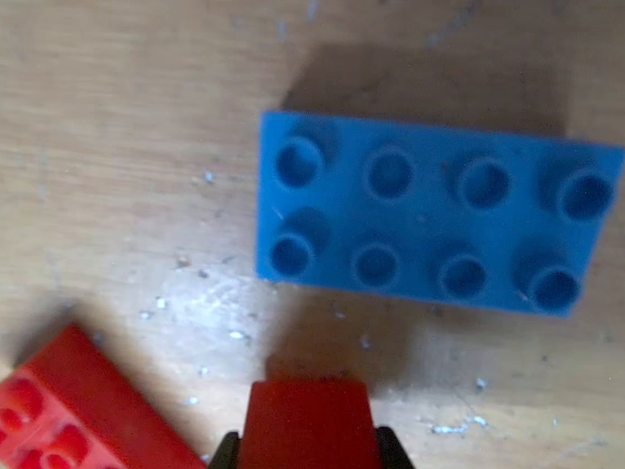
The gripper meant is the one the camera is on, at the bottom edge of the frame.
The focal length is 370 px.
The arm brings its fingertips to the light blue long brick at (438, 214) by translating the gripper 1.0 inches right, 2.4 inches up and 0.1 inches forward.
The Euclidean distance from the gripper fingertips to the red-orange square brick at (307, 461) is 0.6 inches.
